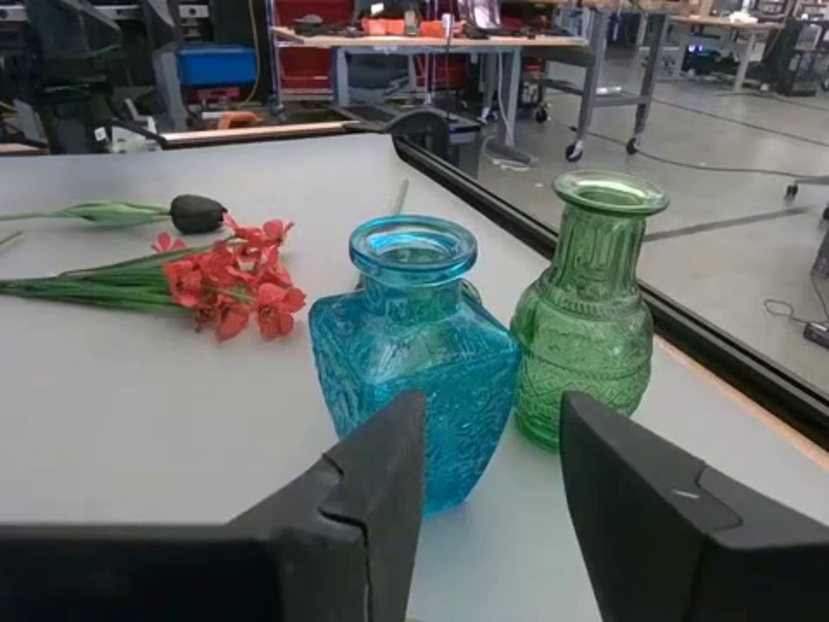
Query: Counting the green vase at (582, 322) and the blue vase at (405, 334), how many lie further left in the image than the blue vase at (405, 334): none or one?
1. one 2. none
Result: 2
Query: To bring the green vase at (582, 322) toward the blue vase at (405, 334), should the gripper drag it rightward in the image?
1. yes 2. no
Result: 2
